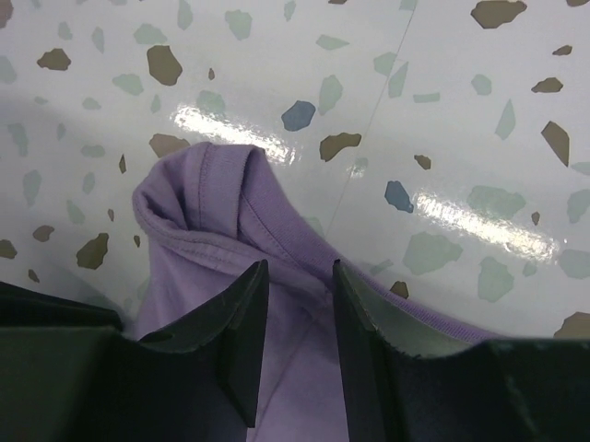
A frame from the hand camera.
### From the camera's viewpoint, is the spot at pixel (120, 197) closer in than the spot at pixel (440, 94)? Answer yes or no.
no

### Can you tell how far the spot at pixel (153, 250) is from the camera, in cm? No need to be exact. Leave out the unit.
16

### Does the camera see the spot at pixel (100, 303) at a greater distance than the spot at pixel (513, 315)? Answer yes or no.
yes

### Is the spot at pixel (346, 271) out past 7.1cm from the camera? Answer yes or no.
yes

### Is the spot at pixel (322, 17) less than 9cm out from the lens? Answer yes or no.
no

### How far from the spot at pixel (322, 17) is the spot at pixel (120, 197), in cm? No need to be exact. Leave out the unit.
13

